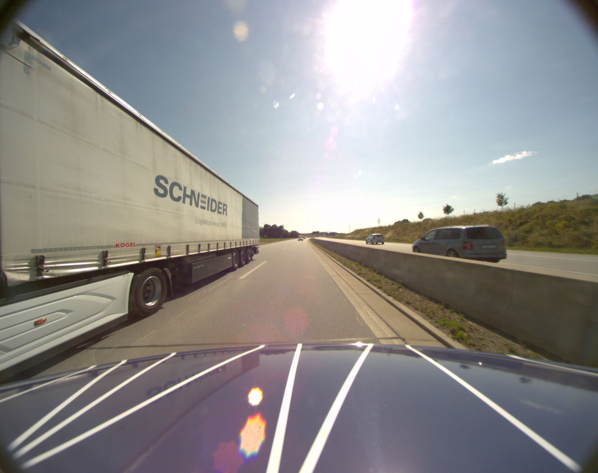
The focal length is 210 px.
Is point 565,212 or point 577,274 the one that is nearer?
point 577,274

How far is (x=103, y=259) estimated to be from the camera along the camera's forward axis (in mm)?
3308

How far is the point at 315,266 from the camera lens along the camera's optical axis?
37.1 feet

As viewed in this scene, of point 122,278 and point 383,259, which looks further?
point 383,259

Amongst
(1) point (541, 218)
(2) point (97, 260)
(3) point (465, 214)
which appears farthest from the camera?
(3) point (465, 214)

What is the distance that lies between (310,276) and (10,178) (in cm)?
759

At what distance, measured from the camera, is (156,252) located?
14.7 feet

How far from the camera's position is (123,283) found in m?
3.68

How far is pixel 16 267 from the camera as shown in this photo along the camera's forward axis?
2341 millimetres

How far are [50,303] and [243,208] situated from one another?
9258mm

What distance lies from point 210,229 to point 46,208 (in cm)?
471

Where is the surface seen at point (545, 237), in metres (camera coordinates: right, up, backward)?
(7.68, 0.04, -6.57)

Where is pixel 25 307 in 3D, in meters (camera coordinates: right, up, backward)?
(-3.40, -0.85, -2.60)

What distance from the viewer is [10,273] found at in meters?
2.31

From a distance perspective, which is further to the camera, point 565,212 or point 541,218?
point 541,218

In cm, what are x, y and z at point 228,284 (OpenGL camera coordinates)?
(-260, -166, -760)

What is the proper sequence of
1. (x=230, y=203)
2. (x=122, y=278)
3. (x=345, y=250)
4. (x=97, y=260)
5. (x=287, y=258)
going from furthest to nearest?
(x=287, y=258)
(x=345, y=250)
(x=230, y=203)
(x=122, y=278)
(x=97, y=260)

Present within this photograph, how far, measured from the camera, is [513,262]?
6.16 m

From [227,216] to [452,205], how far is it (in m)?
45.7

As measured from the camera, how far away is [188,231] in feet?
19.1

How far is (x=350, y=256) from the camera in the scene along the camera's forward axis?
1274cm

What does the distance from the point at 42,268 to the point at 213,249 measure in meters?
4.91

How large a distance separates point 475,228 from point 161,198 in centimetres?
3119
